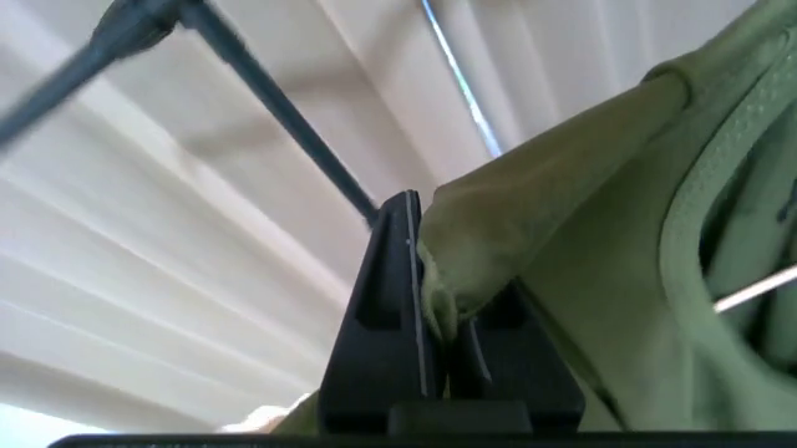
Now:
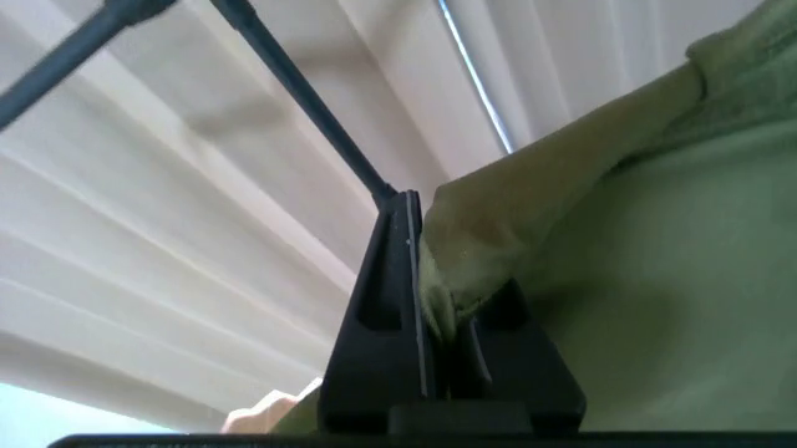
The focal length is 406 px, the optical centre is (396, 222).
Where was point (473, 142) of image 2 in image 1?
[468, 157]
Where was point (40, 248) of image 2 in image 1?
[38, 269]
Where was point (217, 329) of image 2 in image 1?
[216, 344]
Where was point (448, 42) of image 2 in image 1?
[441, 62]
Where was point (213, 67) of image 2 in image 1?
[208, 91]
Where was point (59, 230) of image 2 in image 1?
[57, 251]
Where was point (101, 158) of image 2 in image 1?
[98, 180]
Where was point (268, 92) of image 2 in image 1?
[263, 113]
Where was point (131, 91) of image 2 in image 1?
[127, 115]
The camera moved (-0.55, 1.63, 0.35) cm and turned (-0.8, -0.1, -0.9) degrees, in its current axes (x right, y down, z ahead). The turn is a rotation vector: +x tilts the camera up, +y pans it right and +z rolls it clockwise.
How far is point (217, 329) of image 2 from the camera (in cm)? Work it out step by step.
In image 1: (216, 344)
Lens distortion: small
Without the rotation = (216, 344) rotated by (0.8, 0.1, 0.9) degrees = (216, 335)
Parallax in y = 335 - 329 = 6 px, too small to triangulate
Depth ≈ 96.4 cm
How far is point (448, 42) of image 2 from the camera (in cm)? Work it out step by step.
In image 1: (441, 62)
Lens distortion: small
Without the rotation = (441, 62) rotated by (0.8, 0.1, 0.9) degrees = (445, 56)
Parallax in y = 56 - 42 = 14 px
Pixels from centre = 56 - 222 = -166 px
Depth = (focal length × move down - pixels from centre × move ahead) / parallax = (406 × 1.63 - (-166) × 0.35) / 14 = (661.78 - (-58.1)) / 14 = 719.88 / 14 = 51.4 cm
